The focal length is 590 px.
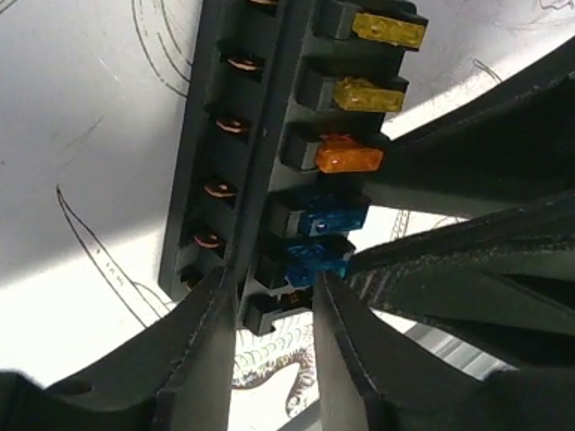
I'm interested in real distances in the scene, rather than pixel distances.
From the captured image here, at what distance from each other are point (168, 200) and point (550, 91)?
0.334 feet

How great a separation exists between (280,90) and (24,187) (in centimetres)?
6.1

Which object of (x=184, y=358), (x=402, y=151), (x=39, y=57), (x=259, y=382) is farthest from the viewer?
(x=259, y=382)

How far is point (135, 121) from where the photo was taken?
13.9cm

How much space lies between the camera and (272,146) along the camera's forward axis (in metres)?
0.135

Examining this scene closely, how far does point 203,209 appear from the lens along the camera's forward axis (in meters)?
0.154

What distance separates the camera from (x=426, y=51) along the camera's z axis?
0.639ft

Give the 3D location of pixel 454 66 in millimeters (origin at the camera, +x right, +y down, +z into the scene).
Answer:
(60, -53, 209)

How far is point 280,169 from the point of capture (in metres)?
0.138

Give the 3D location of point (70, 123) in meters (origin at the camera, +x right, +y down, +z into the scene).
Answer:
(-0.048, -0.021, 0.129)

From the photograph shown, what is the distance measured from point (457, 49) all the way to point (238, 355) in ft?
0.438

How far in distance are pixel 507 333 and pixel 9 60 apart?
13.2cm

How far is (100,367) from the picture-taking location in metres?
0.084

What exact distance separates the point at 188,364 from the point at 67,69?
73 millimetres

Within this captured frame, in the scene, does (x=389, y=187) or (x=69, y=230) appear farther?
(x=389, y=187)

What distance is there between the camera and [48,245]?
14.0cm

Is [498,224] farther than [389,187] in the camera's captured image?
No

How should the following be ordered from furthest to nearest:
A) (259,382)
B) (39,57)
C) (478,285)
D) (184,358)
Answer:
(259,382) > (478,285) > (39,57) > (184,358)

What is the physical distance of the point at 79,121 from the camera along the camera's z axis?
0.130 meters

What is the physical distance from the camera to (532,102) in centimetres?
14.8

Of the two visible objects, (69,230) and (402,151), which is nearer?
(69,230)

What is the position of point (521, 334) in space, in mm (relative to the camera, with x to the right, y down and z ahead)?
(60, 30, 150)

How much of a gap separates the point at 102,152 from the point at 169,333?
0.057 meters
